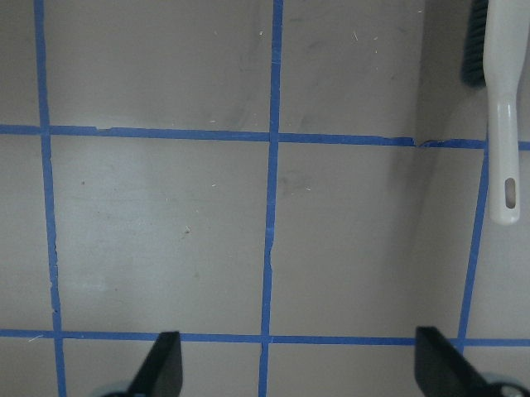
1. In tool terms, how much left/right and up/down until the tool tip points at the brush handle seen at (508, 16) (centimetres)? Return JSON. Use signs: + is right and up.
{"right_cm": 20.5, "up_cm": 20.4}
